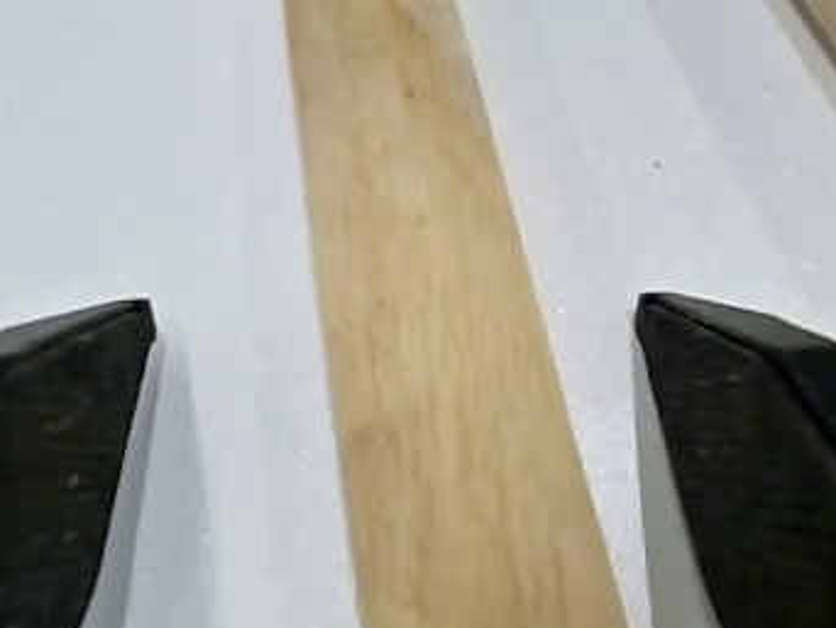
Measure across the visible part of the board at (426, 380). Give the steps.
Physical size ≈ 2.8 cm
Edges: (331, 398), (550, 357)
Size in pixels = √((550 - 331)² + (398 - 357)²) = 223 px
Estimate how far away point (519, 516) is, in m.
0.084
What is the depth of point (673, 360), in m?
0.080
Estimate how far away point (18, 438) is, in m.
0.070
